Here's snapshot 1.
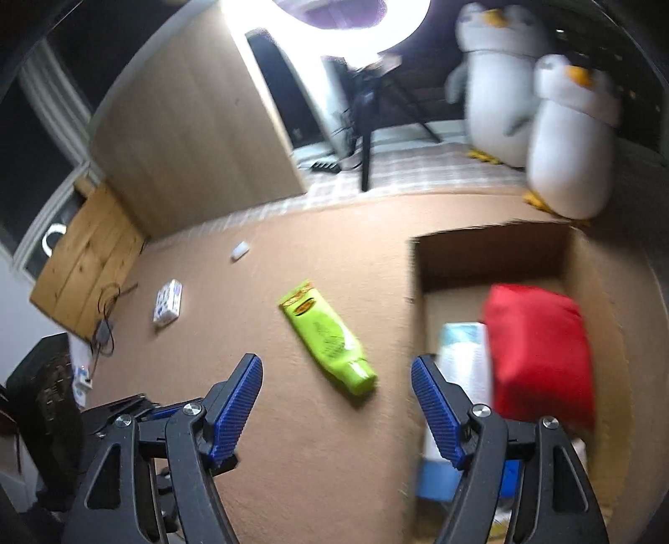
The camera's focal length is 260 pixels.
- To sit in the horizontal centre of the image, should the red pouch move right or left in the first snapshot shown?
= left
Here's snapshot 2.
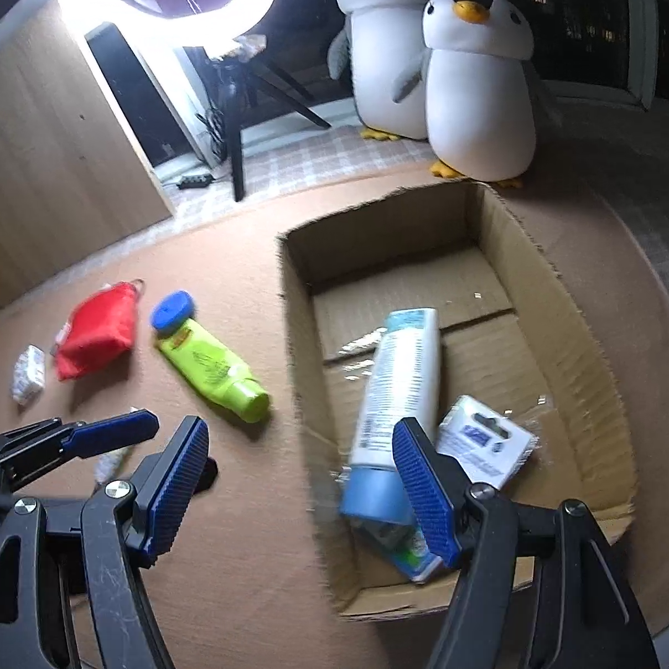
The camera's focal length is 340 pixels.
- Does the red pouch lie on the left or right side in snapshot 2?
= left
